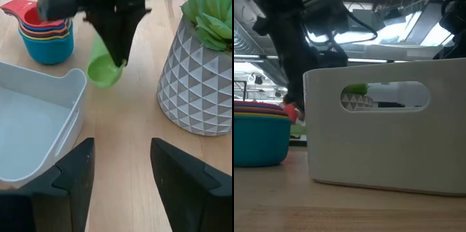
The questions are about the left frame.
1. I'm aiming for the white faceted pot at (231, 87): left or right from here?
right
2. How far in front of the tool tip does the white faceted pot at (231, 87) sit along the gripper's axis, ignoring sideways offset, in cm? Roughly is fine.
roughly 10 centimetres
